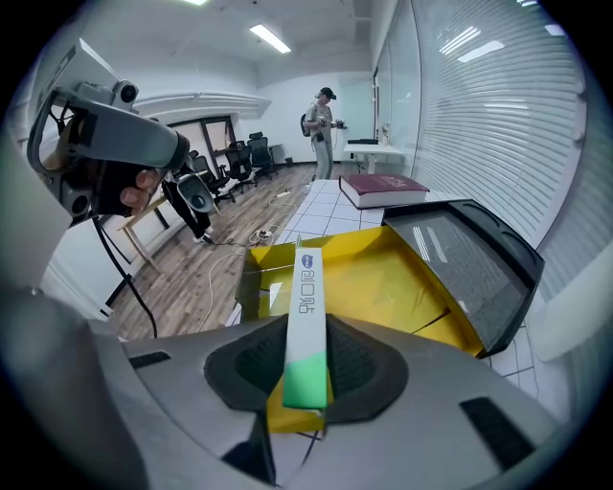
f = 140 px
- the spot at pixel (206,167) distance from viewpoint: 223 centimetres
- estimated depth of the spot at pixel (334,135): 318 centimetres
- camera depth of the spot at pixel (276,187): 292 centimetres
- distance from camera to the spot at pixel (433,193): 40 centimetres
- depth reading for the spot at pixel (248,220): 197 centimetres
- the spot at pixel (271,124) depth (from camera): 328 centimetres
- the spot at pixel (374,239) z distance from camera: 21 centimetres
